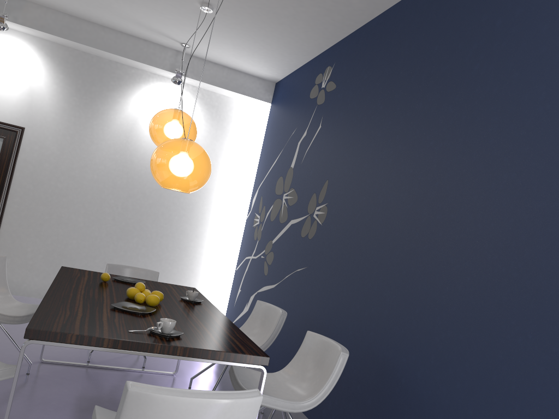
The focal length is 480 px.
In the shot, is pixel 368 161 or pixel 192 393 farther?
pixel 368 161

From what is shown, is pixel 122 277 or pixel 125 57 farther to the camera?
pixel 125 57

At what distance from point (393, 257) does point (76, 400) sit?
238cm

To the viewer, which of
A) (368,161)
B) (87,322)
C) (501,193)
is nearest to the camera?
(87,322)

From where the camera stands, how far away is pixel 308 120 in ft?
17.5

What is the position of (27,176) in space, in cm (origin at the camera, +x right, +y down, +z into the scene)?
(-315, -41, 604)

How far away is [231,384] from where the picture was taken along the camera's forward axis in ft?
14.3

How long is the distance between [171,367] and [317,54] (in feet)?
12.0

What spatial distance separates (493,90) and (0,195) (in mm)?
5669

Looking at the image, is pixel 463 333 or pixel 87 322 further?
pixel 463 333

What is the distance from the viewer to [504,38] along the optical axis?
9.07 feet

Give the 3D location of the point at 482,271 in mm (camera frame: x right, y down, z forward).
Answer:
(1065, 328, 2542)

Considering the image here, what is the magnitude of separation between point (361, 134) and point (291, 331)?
193 centimetres

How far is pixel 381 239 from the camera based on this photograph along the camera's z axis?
3.49 meters

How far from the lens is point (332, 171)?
4.49 m

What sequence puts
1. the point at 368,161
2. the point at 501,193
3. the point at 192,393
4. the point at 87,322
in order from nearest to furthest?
the point at 192,393
the point at 87,322
the point at 501,193
the point at 368,161

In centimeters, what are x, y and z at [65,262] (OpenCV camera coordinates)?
(-274, 68, 621)

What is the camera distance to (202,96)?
6.78m

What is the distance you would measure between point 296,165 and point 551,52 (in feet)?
10.5

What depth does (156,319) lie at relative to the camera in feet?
9.01

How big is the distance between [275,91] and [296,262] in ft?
9.59

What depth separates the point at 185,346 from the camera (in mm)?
2296

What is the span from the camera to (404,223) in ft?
10.7
